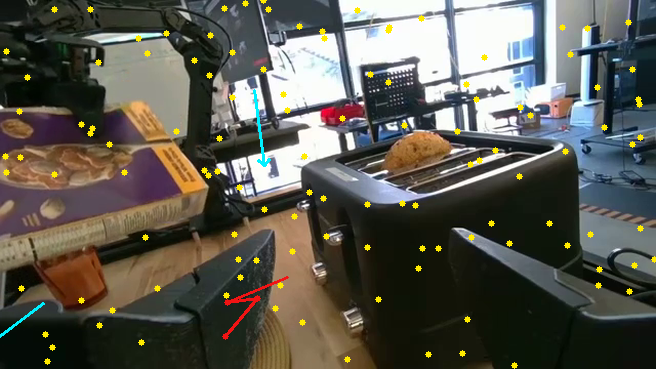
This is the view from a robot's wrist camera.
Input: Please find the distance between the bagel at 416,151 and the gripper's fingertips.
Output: 28.9 cm.
